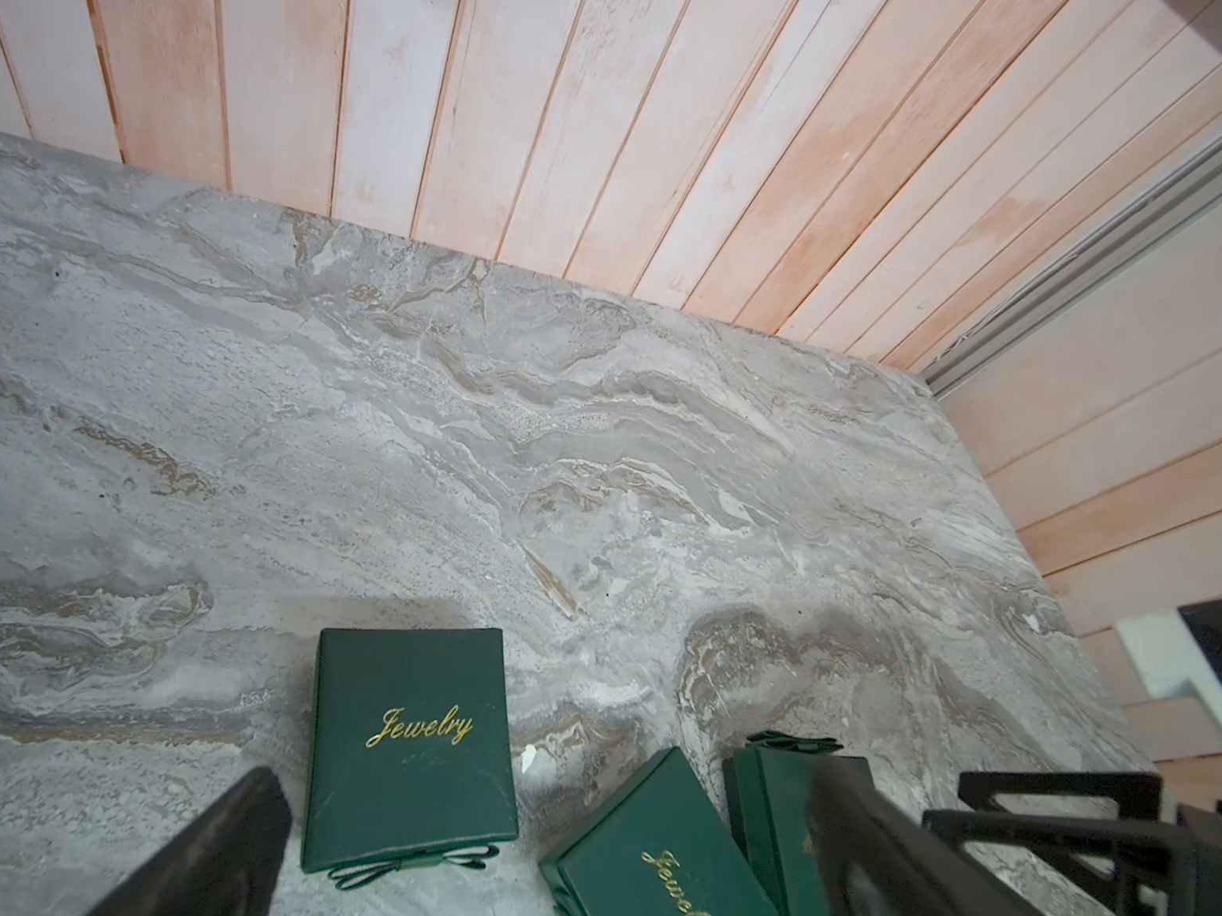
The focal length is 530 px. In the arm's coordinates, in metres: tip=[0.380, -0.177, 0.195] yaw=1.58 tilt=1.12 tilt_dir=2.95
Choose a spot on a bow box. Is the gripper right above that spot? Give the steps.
Bow box: at (409, 786)
Where the gripper would land: (403, 835)
Offset right in the image ≈ 0.000 m
Offset up in the image ≈ 0.016 m
Image right, in the arm's axes = (cos(yaw), sin(yaw)) = (cos(1.58), sin(1.58)) = (-0.009, 1.000)
Image up, in the arm's axes = (-sin(yaw), cos(yaw)) = (-1.000, -0.009)
Move = offset right × image right + offset up × image up = 0.000 × (-0.009, 1.000) + 0.016 × (-1.000, -0.009) = (-0.016, 0.000) m
Target = tip + move = (0.380, -0.177) + (-0.016, 0.000) = (0.364, -0.177) m
Distance to move = √((-0.016)² + 0.000²) = 0.016 m
Lined up (within 0.02 m)? 0.016 < 0.02, so yes
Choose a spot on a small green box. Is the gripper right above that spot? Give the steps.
Small green box: at (766, 776)
Where the gripper would land: (403, 835)
Offset right in the image ≈ 0.186 m
Offset up in the image ≈ 0.028 m
Image right, in the arm's axes = (cos(yaw), sin(yaw)) = (cos(1.58), sin(1.58)) = (-0.009, 1.000)
Image up, in the arm's axes = (-sin(yaw), cos(yaw)) = (-1.000, -0.009)
Move = offset right × image right + offset up × image up = 0.186 × (-0.009, 1.000) + 0.028 × (-1.000, -0.009) = (-0.030, 0.186) m
Target = tip + move = (0.380, -0.177) + (-0.030, 0.186) = (0.350, 0.009) m
Distance to move = √((-0.030)² + 0.186²) = 0.188 m
Lined up (within 0.02 m)? 0.188 ≥ 0.02, so no
